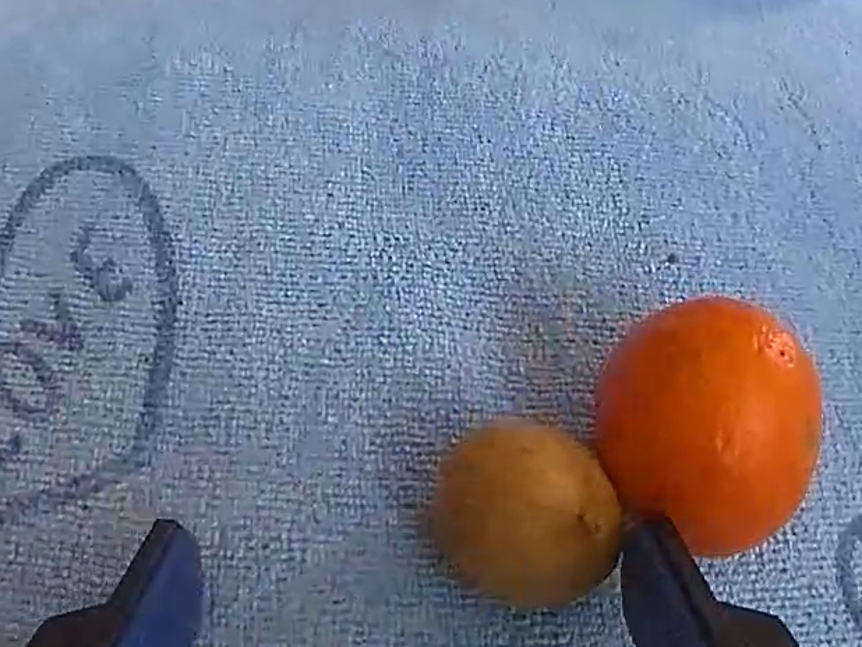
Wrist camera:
width of the small brownish-yellow round fruit located at (525,515) in scene (cm): 2.7
